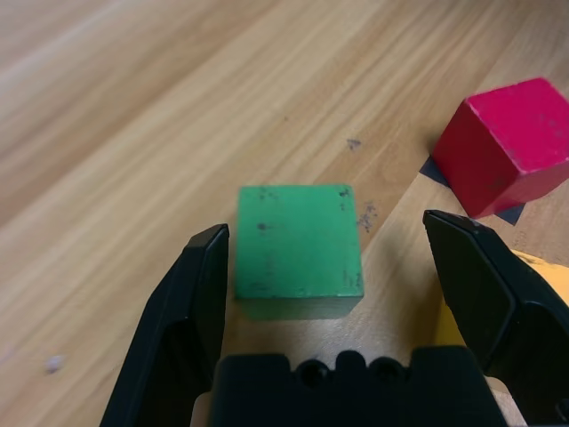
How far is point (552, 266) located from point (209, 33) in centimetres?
20.1

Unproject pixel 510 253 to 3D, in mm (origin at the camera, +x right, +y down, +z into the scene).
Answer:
(56, 10, 87)

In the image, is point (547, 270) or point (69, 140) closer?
point (547, 270)

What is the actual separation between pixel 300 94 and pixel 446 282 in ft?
0.407

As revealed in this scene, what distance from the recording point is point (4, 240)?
144 millimetres

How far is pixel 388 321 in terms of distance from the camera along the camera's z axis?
5.49 inches

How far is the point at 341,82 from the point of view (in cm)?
19.3

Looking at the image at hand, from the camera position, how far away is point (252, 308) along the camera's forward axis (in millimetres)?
122

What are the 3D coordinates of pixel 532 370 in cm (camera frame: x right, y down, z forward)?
(5.3, 3.4, 7.5)

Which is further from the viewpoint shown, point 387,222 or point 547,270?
point 387,222

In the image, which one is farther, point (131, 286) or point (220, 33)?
point (220, 33)

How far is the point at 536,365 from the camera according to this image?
7.4 centimetres

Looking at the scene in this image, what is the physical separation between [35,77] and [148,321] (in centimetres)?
17.5

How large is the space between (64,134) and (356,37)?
168 mm

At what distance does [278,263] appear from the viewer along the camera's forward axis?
115mm

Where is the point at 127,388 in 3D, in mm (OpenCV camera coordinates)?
(-29, 32, 63)

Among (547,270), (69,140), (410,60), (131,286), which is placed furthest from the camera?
(410,60)

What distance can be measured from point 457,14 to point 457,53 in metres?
0.036

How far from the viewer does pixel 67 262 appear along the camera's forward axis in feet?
0.463

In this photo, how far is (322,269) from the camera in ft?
0.375

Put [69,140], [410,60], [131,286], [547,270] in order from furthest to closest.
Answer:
[410,60] > [69,140] > [131,286] > [547,270]

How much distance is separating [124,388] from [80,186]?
0.121 meters

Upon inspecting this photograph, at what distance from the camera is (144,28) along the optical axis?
203 millimetres
